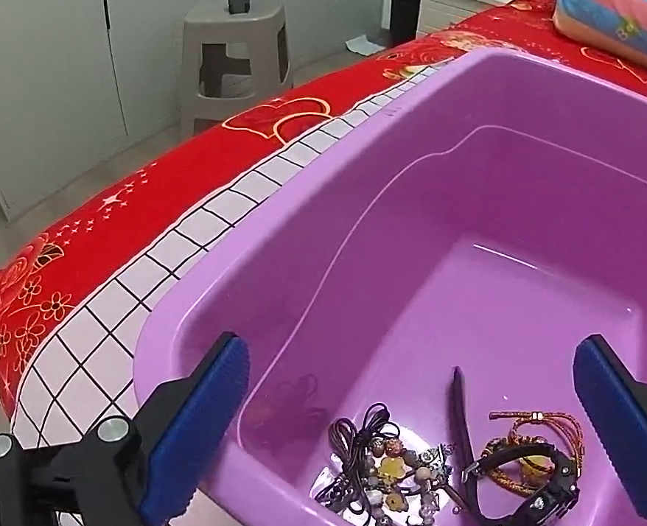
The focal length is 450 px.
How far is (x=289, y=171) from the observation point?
503 mm

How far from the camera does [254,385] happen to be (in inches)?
7.44

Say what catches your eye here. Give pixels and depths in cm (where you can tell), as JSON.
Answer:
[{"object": "purple plastic basin", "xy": [560, 180], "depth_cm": 34.2}, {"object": "grey stool", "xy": [236, 55]}, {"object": "black wristwatch", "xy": [523, 497]}]

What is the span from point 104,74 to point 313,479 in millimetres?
1446

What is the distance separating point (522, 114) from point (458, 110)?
7.5 cm

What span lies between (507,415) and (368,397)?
0.101m

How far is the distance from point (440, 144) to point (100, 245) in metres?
0.347

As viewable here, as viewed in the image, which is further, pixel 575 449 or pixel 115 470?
pixel 575 449

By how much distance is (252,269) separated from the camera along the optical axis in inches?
6.37

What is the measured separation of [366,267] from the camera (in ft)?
0.852

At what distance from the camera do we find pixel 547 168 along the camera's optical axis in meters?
0.343

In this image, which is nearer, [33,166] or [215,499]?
[215,499]

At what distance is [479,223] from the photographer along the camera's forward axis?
40.6cm

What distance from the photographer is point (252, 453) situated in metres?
0.198

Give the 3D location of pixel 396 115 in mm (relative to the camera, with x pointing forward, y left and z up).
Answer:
(226, -37, 77)

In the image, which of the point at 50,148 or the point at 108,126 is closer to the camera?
the point at 50,148

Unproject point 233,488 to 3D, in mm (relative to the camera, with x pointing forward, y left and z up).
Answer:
(103, 25, -56)

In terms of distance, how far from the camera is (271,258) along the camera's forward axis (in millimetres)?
171
